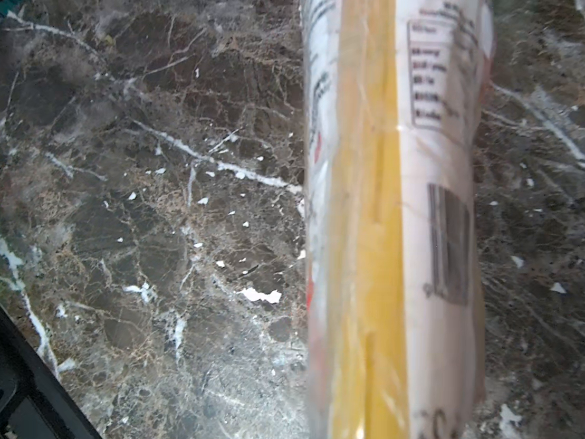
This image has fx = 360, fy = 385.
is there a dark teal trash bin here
No
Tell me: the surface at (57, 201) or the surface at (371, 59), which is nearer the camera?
It's the surface at (371, 59).
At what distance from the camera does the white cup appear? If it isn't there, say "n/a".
n/a
